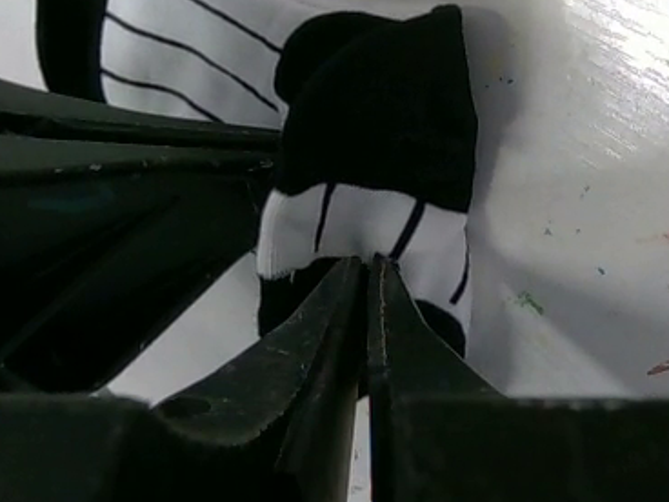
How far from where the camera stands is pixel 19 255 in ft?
0.512

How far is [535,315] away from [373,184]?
1.78 inches

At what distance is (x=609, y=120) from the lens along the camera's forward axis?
0.123 meters

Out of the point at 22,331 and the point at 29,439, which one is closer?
the point at 29,439

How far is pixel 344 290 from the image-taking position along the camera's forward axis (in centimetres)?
12.3

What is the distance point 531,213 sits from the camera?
14.3 cm

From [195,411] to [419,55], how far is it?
83mm

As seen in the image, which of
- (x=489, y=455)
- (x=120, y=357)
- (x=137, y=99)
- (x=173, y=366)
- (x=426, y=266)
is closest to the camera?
(x=489, y=455)

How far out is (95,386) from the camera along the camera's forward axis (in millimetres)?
171

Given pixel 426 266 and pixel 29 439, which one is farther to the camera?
pixel 426 266

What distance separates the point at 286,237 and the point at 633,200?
0.069 meters

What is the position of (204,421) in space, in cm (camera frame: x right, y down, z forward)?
(-1.2, 1.6, 7.2)

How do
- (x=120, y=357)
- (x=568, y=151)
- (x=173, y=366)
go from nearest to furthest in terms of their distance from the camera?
(x=568, y=151) < (x=120, y=357) < (x=173, y=366)

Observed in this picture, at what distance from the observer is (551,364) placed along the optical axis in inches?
6.05

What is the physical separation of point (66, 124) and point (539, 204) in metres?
0.101

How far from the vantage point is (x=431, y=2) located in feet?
0.467

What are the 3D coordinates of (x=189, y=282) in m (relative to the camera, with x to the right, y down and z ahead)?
(-0.034, 0.007, 0.175)

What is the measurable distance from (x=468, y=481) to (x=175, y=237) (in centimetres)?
14.4

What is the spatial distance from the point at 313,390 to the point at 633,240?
0.075 m

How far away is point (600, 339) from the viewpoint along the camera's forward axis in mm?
142

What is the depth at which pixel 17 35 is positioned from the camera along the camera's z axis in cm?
30.7

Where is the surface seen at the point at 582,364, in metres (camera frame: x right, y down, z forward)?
(0.052, 0.024, 0.147)

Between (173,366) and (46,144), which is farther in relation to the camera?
(173,366)
